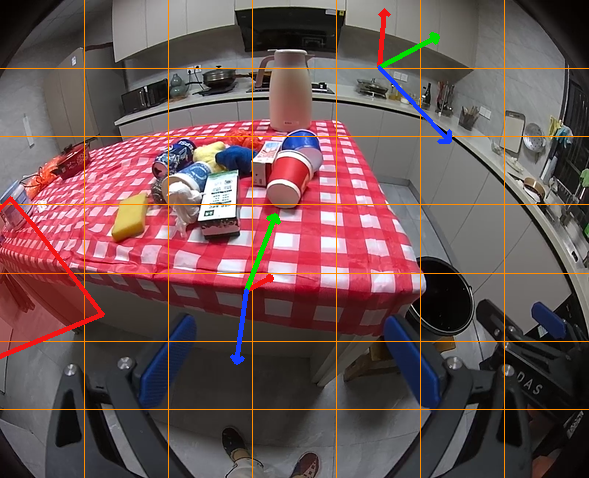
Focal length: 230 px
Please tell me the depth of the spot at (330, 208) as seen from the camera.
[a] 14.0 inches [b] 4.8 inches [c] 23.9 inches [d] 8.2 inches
a
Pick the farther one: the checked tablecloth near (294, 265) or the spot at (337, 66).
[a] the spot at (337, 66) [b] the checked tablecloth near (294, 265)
a
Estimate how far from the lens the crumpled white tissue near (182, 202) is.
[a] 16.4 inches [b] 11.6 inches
b
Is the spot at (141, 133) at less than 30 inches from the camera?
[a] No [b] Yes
a
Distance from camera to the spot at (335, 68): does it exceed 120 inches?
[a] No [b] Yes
a
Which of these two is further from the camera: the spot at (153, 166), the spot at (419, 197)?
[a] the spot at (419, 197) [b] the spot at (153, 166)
a
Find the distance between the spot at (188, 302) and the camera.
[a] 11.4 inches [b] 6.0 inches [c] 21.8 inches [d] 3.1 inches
a
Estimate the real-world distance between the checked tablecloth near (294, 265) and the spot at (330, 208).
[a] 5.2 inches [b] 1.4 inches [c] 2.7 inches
a
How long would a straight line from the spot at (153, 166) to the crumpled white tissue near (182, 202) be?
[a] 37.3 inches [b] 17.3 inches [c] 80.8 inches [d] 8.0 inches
d
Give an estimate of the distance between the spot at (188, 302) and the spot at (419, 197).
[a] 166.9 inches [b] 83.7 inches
b
